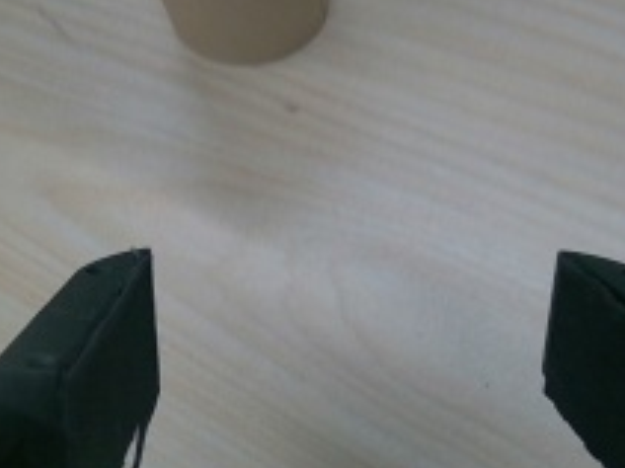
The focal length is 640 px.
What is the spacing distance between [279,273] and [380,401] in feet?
0.139

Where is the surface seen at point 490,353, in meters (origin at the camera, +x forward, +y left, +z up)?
(0.160, -0.044, -0.030)

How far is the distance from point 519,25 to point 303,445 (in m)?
0.147

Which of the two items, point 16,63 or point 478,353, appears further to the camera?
point 16,63

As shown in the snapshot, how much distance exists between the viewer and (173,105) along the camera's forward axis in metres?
0.199

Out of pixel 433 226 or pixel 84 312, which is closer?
pixel 84 312

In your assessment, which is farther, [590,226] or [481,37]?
[481,37]

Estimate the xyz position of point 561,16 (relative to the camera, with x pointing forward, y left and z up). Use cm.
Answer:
(20.9, -8.0, 7.0)

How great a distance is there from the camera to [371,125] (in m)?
0.192

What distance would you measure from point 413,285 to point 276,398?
0.150 feet

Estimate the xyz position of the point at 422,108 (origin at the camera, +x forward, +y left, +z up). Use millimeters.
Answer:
(195, -33, 38)

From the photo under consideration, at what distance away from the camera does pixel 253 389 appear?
0.516 ft

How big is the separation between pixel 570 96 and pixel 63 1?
17.0cm

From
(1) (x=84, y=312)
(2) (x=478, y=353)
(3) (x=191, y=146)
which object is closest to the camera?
(1) (x=84, y=312)

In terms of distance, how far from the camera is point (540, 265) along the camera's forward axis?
0.170m

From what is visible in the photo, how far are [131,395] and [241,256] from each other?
90 mm

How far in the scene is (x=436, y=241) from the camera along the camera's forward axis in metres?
0.174

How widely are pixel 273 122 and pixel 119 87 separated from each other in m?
0.052

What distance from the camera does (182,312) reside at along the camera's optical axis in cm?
16.7

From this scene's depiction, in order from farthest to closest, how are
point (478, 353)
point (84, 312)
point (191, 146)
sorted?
point (191, 146) > point (478, 353) > point (84, 312)

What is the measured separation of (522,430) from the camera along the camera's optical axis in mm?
151

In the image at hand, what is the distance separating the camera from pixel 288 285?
0.170 metres

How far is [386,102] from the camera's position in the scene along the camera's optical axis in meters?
0.196
